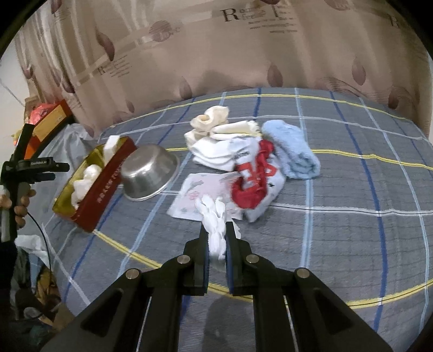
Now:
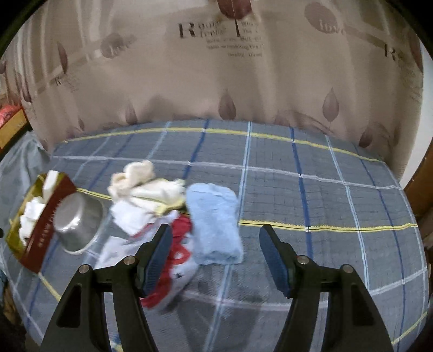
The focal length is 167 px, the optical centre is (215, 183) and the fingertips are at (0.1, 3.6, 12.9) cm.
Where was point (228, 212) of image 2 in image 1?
[301, 138]
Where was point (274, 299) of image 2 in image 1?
[351, 204]
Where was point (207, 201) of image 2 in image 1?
[283, 130]
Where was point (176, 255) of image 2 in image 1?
[266, 170]
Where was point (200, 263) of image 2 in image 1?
[286, 176]
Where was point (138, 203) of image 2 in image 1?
[221, 137]
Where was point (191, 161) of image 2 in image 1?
[254, 116]
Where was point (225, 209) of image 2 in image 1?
[297, 136]
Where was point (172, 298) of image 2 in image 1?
[266, 207]
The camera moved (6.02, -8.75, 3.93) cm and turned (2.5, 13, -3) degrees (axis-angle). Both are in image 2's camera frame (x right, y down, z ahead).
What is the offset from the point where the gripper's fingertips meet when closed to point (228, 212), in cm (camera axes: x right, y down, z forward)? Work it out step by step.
Same point in image 1: (301, 138)
Lens distortion: too large to triangulate
Estimated depth ≈ 20.6 cm
Right of the camera = (x − centre x) × depth ÷ focal length = (228 − 215) × 20.6 ÷ 167 = 1.6 cm
Down from the camera = (y − centre y) × depth ÷ focal length = (212 − 183) × 20.6 ÷ 167 = 3.6 cm
From the fingertips = (right, down, depth) − fingertips = (1.6, 3.6, 20.6) − (0.1, 3.6, 12.9) = (1.5, 0.0, 7.7) cm
Between the fingers? no
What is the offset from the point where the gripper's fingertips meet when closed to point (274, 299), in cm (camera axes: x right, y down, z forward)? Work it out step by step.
Same point in image 1: (351, 204)
Lens distortion: too large to triangulate
Estimated depth ≈ 14.5 cm
Right of the camera ≈ 6.5 cm
Down from the camera ≈ 12.9 cm
From the fingertips = (right, down, depth) − fingertips = (6.5, 12.9, 14.5) − (0.1, 3.6, 12.9) = (6.4, 9.3, 1.6) cm
Between the fingers? no
